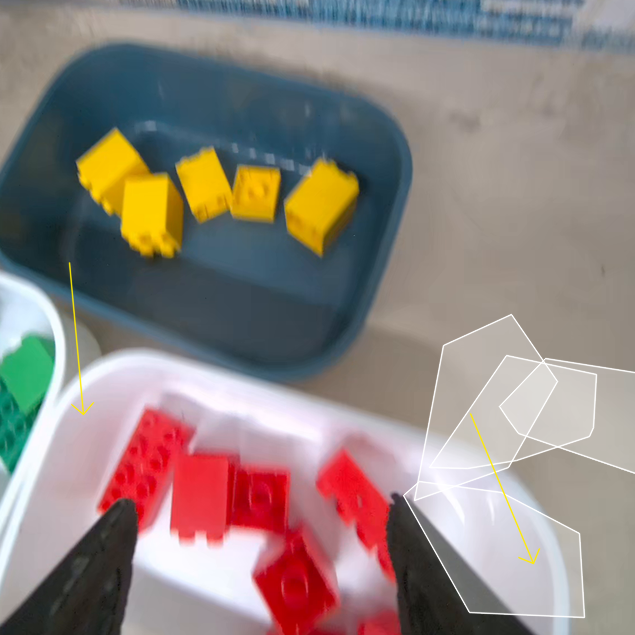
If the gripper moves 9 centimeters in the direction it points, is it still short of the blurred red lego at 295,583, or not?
Nope
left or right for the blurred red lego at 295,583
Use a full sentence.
For alignment with the blurred red lego at 295,583, the direction of travel is right.
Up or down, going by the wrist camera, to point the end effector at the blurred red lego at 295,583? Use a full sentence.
To point straight at the blurred red lego at 295,583, the robot's hand shifts in its camera picture down.
